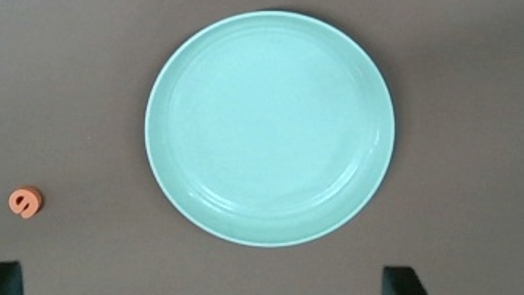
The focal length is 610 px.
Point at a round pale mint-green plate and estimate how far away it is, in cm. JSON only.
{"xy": [270, 117], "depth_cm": 50.5}
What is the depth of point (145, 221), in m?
0.534
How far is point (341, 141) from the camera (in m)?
0.507
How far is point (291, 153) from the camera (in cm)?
51.2
